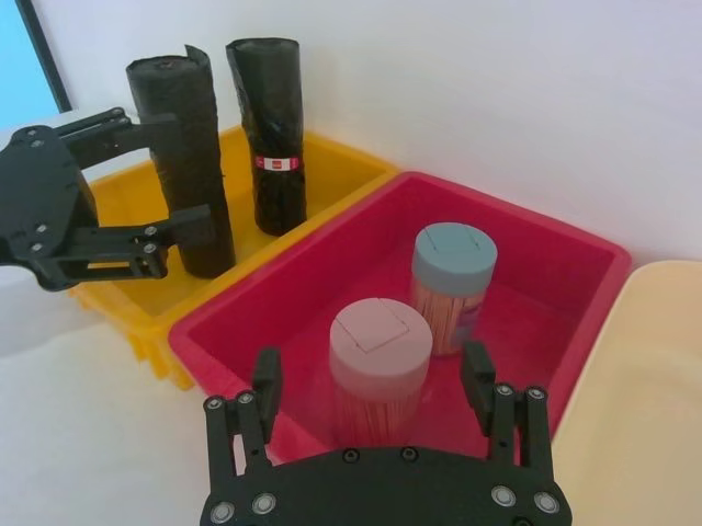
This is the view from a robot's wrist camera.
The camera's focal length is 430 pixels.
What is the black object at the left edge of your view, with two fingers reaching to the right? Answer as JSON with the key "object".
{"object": "robot gripper"}

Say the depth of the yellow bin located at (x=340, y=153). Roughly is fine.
Maybe 39cm.

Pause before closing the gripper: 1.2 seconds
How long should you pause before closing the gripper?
I should pause for 1.2 seconds before closing the gripper.

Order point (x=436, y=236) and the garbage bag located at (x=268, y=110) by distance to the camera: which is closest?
That's point (x=436, y=236).

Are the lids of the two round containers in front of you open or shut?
The lids of both round containers are shut.

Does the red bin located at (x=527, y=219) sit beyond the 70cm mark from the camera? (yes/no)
No.

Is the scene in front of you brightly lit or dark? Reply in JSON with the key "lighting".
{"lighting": "brightly lit"}

